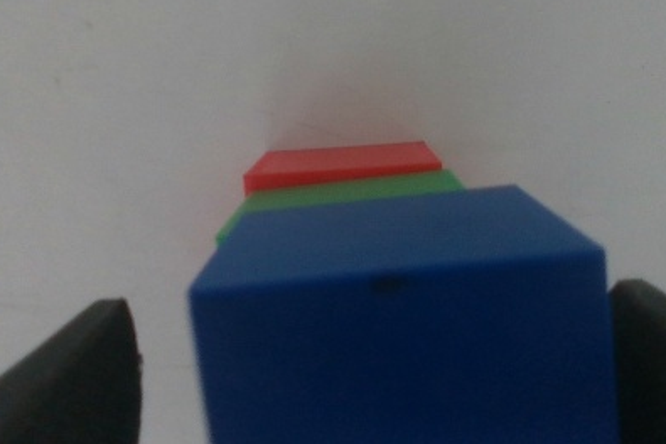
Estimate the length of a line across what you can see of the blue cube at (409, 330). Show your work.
True size ≈ 5.9 cm
Edge pixels: (196, 344), (609, 317)
Apparent size = √((609 - 196)² + (344 - 317)²) = 414 px
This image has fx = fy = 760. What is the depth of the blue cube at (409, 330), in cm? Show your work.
Depth = focal length · true size / apparent size = 760 · 5.9 / 414 = 10.8 cm
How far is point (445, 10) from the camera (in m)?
0.228
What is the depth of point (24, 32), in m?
0.228
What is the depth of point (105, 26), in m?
0.228
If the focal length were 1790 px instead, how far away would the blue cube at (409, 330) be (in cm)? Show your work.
Depth = focal length · true size / apparent size = 1790 · 5.9 / 414 = 25.5 cm
